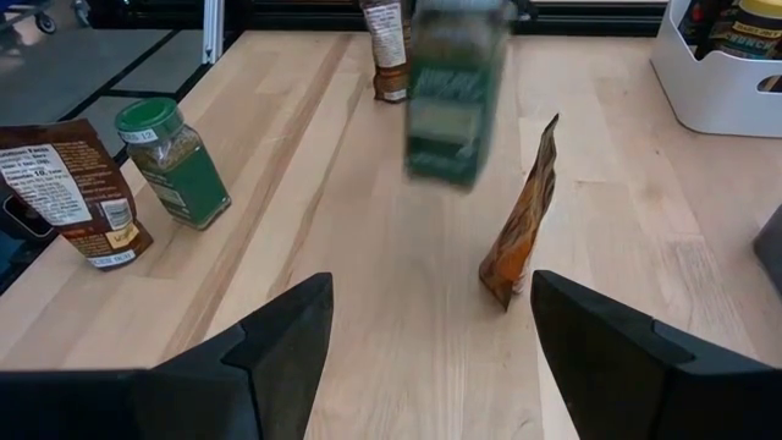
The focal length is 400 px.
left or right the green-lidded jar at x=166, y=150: left
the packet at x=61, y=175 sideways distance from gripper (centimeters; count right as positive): -25
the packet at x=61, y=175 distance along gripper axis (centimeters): 18
